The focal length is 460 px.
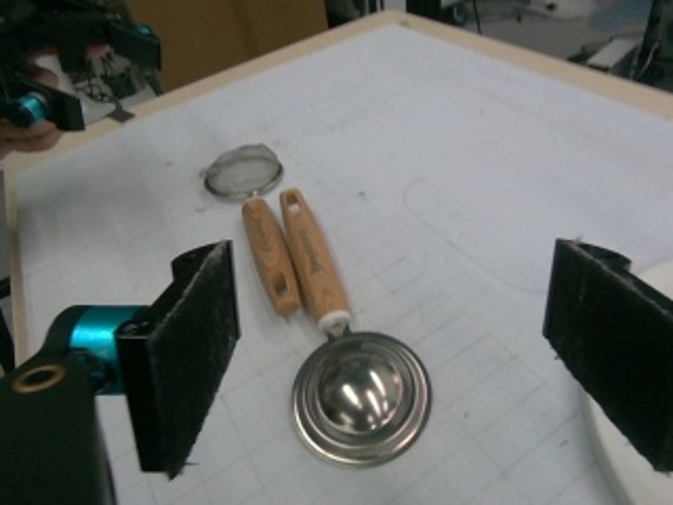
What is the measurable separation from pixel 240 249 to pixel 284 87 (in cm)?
27.4

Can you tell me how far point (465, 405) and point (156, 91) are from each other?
7.298 ft

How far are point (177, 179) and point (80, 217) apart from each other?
0.091 m

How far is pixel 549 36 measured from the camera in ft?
6.743

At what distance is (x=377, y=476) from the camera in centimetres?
21.2

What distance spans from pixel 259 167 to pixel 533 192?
234 mm

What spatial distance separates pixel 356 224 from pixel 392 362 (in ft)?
0.415

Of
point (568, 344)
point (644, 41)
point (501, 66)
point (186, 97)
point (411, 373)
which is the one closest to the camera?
point (568, 344)

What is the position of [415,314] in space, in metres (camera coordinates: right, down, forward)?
(0.047, 0.037, 0.274)

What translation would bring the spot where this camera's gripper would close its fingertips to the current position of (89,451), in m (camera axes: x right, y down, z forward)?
(-0.038, 0.015, -0.062)

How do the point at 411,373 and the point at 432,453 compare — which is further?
the point at 411,373

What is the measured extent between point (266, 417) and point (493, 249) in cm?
17.7

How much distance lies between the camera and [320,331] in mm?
274

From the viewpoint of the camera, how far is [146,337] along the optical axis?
6.5 cm

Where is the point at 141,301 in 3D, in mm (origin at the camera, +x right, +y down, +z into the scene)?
(-136, 35, 322)

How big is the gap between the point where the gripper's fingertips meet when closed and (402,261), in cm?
19.7

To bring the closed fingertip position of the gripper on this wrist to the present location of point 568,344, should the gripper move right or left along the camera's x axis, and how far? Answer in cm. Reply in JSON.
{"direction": "right", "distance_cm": 3.7}

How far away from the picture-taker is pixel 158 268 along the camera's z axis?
0.345m

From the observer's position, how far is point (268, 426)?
0.787 ft

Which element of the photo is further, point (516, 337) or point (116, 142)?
point (116, 142)

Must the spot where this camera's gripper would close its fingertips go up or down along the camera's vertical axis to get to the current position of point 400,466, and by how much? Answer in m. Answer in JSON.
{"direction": "down", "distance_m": 0.094}

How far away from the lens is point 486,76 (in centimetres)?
47.4

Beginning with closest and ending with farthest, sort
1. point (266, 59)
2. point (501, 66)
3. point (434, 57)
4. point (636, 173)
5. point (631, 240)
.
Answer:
point (631, 240), point (636, 173), point (501, 66), point (434, 57), point (266, 59)

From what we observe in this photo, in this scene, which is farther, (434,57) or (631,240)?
(434,57)

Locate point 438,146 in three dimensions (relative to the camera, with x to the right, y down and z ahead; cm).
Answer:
(8.9, -9.3, 39.7)

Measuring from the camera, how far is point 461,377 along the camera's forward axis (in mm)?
240

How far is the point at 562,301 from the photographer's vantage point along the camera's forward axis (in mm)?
96
